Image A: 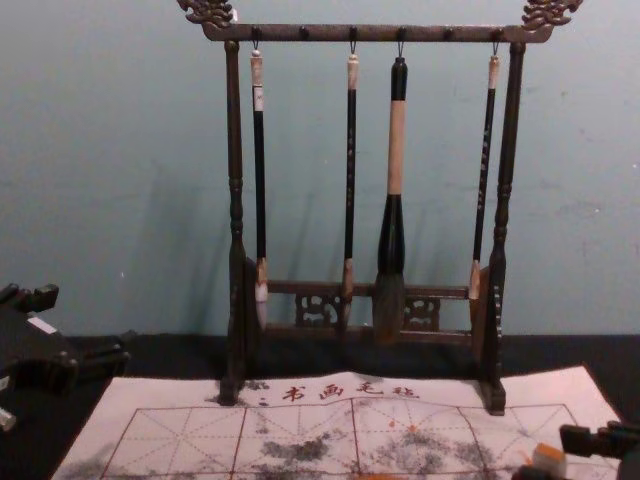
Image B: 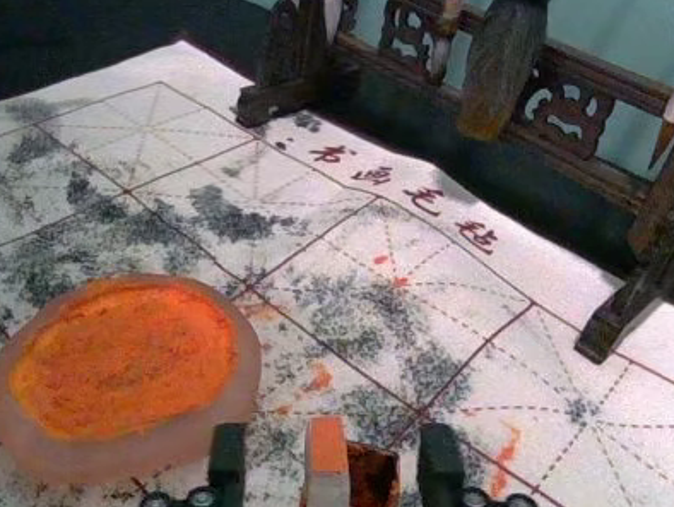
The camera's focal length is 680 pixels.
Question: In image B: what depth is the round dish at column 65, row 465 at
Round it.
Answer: Looks like 23cm.

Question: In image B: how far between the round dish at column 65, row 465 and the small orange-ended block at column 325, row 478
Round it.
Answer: They're about 12cm apart.

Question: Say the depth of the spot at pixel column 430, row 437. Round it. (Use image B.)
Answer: Around 16cm.

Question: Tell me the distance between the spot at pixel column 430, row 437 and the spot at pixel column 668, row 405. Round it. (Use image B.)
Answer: It's about 18cm.

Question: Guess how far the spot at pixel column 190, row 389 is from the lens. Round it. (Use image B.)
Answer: Maybe 26cm.

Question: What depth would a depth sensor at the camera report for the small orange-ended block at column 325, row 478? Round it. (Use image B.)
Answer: 15cm from the camera.

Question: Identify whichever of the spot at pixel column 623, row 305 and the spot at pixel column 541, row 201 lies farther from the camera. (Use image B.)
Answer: The spot at pixel column 541, row 201 is the farther one.

